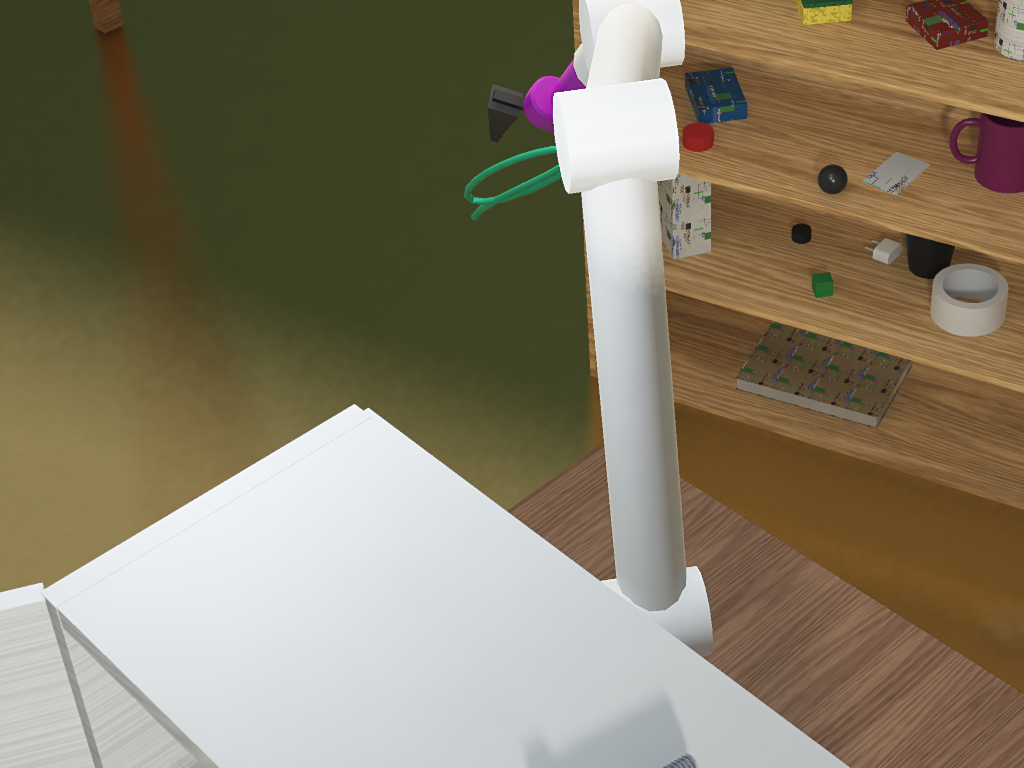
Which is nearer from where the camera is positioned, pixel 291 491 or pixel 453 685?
pixel 453 685

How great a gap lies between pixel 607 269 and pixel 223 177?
2.275 meters

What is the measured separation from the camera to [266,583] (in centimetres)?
97.1

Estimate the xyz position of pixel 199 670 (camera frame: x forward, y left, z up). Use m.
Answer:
(0.932, 0.141, -0.130)

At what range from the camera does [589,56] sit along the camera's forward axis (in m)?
1.676

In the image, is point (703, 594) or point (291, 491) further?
point (703, 594)

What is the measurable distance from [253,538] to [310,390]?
2165mm

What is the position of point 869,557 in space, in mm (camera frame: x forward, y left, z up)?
(2810, -488, -237)

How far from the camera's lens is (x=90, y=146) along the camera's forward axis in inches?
145.98

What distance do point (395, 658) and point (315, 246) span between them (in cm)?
254.4

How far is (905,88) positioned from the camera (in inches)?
100.00

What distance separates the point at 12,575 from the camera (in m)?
2.885

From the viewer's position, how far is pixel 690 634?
1.537 m

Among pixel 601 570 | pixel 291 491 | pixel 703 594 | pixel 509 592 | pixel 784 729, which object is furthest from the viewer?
pixel 601 570

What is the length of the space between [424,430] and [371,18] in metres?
1.218

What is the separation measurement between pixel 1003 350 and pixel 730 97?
20.23 inches

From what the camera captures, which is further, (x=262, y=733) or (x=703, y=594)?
(x=703, y=594)

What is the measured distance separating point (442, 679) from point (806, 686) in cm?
87.2

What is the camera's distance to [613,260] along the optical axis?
141.7cm

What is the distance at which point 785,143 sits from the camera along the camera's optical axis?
283.0 centimetres

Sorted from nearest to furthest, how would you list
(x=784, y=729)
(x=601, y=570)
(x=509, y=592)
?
(x=784, y=729) → (x=509, y=592) → (x=601, y=570)

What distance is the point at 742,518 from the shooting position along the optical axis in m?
1.894

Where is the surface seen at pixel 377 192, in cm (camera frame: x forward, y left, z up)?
(354.3, 23.1, 32.9)
